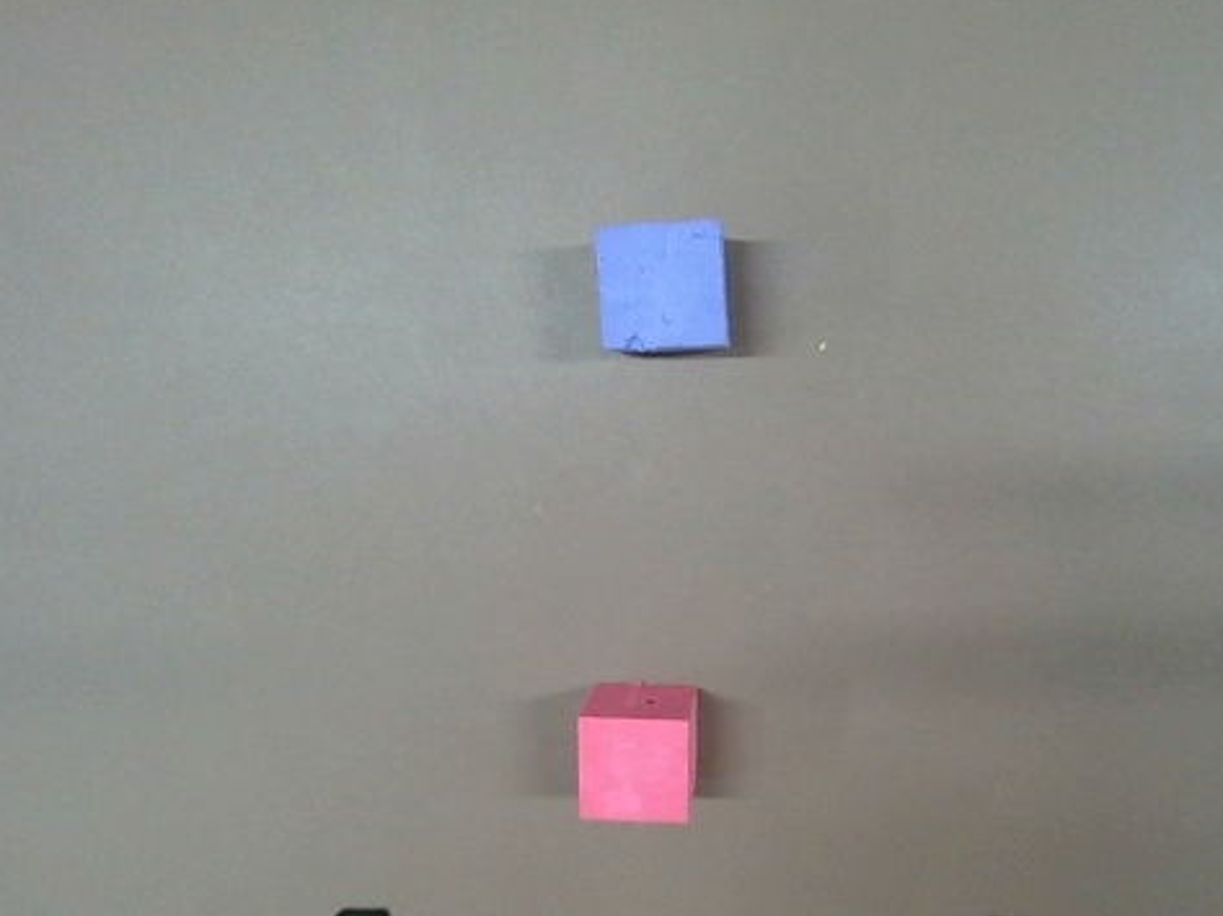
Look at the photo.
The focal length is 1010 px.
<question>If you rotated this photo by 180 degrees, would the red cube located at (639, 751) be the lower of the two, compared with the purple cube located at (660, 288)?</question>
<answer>no</answer>
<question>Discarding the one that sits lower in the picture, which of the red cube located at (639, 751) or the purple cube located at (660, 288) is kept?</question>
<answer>the purple cube</answer>
